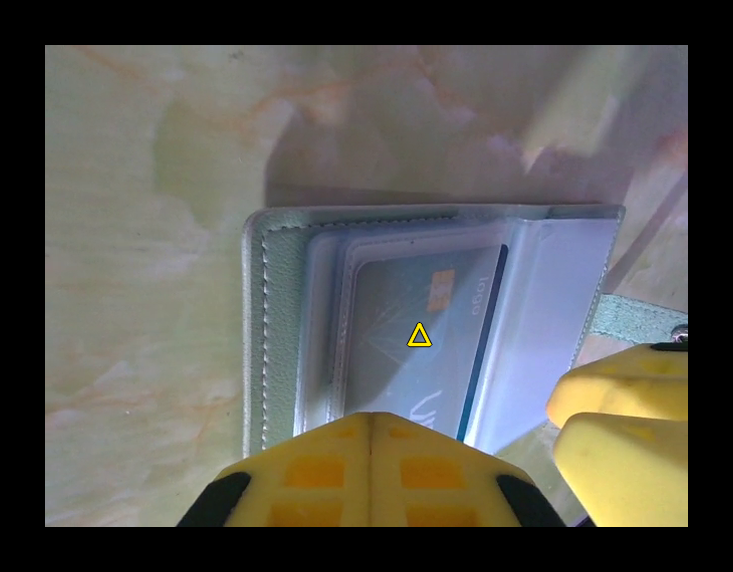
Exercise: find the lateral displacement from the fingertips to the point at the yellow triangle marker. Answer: 1.2 cm right.
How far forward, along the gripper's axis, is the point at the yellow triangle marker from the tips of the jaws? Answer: 1.6 cm.
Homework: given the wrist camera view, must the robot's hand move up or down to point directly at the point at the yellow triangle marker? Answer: Up.
